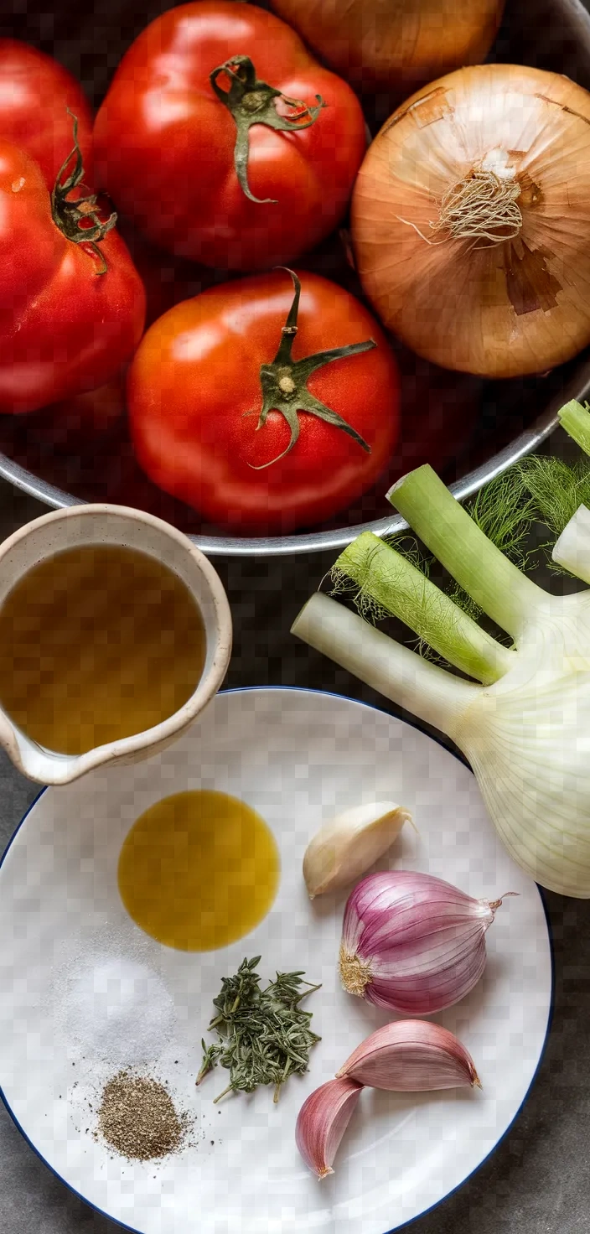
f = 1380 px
Compute the depth of the herb pile in camera coordinates. A rough figure will do. Approximately 413 mm
Camera-to-red tomato at pixel [229, 404] range? A rough figure will do. Approximately 366 mm
Estimate depth: the ground black pepper. A rough figure will do. Approximately 414 mm
Checking: how far is the golden liquid at pixel [199, 870] from my camera right now? A rough figure will do. Approximately 420 mm
Depth estimate for the tomato stem at pixel [295, 383], please. A rough figure will do. Approximately 368 mm
Guess how far the point at [28, 13] is from the lens. A rough figure will do. Approximately 384 mm
